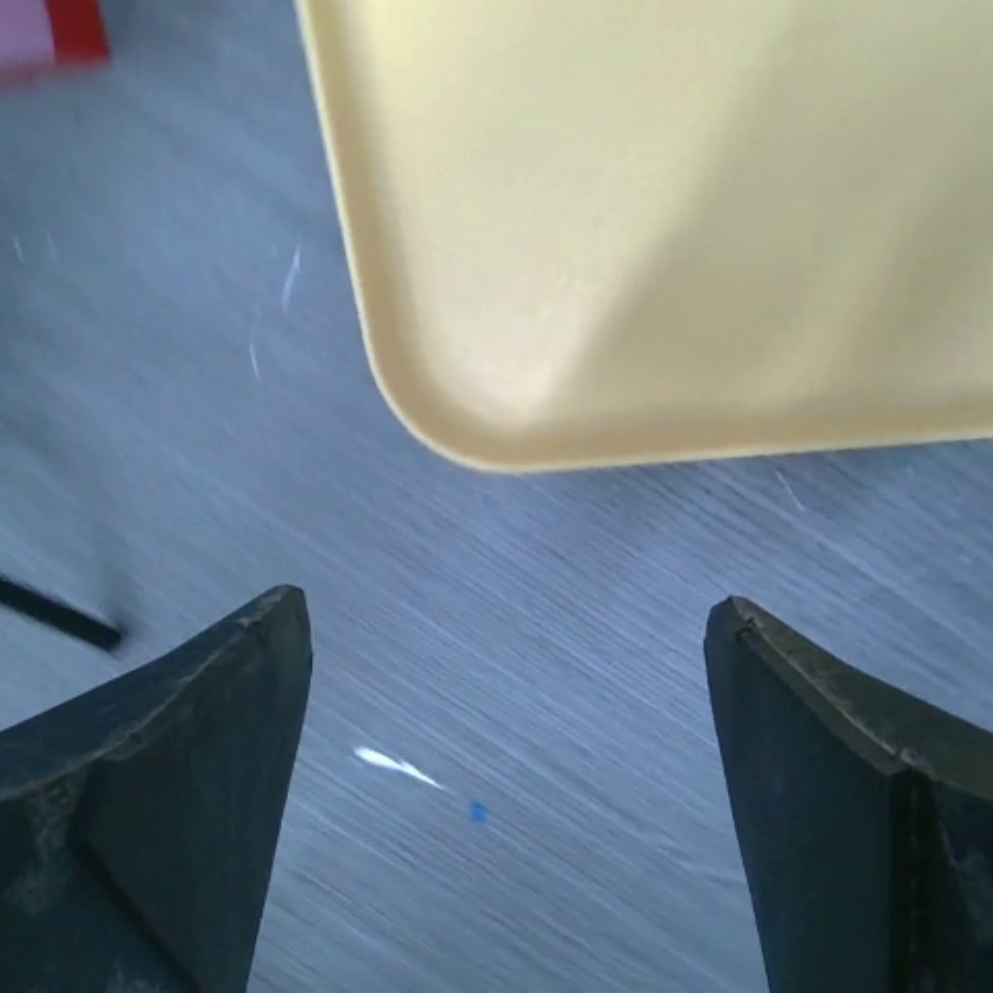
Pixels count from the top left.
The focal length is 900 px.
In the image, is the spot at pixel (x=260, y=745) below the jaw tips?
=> yes
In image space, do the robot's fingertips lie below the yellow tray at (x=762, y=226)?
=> yes
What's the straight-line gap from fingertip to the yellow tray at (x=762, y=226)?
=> 11.0 centimetres
